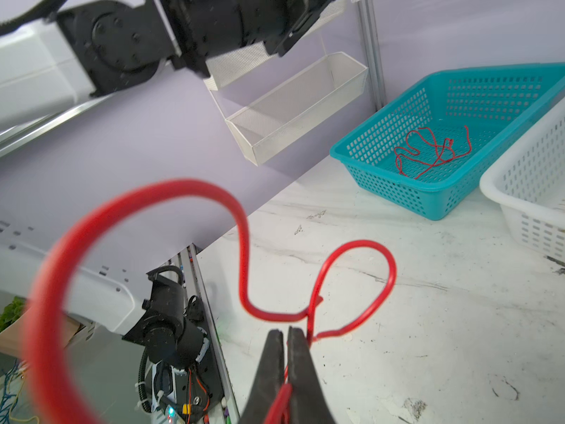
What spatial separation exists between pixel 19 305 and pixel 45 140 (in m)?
0.387

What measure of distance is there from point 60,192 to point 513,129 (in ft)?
2.680

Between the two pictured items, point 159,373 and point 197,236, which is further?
point 197,236

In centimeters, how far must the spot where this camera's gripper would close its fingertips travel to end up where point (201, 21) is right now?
24.0

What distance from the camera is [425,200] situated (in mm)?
372

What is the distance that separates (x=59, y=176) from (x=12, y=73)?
15.62 inches

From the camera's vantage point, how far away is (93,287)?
28.9 centimetres

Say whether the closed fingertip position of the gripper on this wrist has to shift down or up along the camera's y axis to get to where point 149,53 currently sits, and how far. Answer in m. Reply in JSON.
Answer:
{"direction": "up", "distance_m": 0.172}

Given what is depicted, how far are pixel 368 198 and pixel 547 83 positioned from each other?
346 millimetres

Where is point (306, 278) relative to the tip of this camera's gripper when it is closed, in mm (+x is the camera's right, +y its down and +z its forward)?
(45, 65, 342)

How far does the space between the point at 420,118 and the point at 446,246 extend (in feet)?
1.158

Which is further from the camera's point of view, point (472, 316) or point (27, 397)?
point (27, 397)

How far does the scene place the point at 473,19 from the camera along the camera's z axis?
46.9 centimetres

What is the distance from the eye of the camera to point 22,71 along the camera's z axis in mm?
183

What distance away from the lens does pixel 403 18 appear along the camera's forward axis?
58.0cm

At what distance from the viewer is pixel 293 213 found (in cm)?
59.0

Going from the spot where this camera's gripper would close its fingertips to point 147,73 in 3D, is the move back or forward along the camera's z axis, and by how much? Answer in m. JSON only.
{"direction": "forward", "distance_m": 0.109}

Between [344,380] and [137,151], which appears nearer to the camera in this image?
[344,380]

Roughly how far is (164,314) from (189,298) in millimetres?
216

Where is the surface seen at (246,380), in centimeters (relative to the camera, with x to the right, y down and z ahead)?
(-5.3, 23.2, 35.7)

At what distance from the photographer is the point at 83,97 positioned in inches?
7.91

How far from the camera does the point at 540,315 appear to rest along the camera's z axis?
27.0cm

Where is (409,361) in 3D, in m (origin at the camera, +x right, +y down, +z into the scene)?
(0.153, 0.168, 0.290)

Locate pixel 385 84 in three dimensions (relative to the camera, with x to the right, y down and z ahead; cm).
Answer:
(32.7, -37.7, 74.0)

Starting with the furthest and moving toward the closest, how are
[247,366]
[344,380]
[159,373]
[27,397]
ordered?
1. [27,397]
2. [159,373]
3. [247,366]
4. [344,380]

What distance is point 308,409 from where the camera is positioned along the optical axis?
2.36 inches

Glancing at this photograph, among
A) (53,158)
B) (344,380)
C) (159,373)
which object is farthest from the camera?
(53,158)
